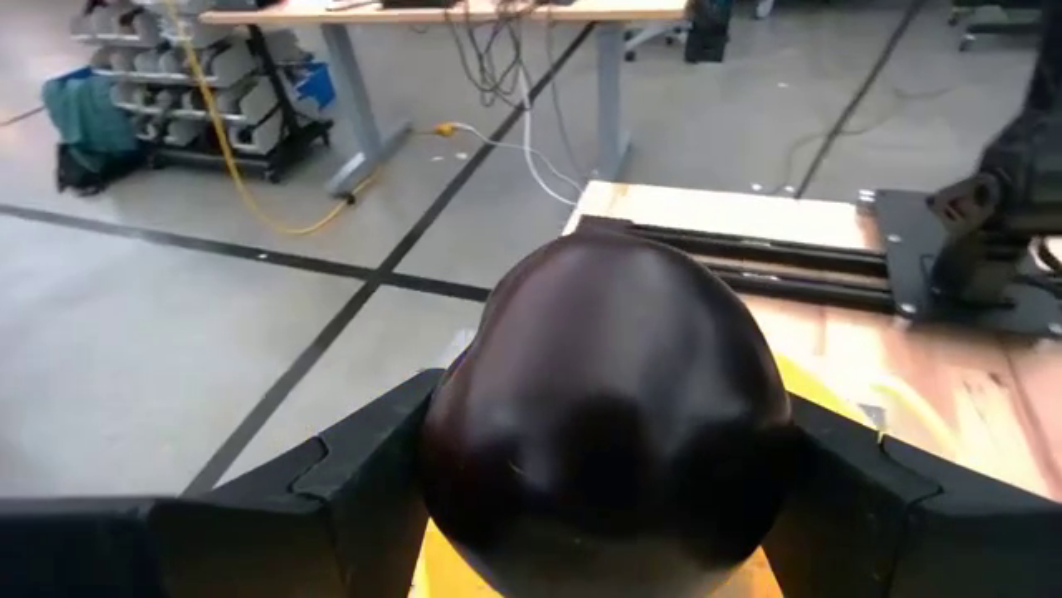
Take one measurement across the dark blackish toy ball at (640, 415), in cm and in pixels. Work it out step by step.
Actual size ≈ 5.3 cm
Edges: (427, 415), (789, 415)
Size in the image = 789 - 427 = 362 px
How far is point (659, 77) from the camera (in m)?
3.16
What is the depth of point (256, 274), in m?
2.13
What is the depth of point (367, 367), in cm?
170.5
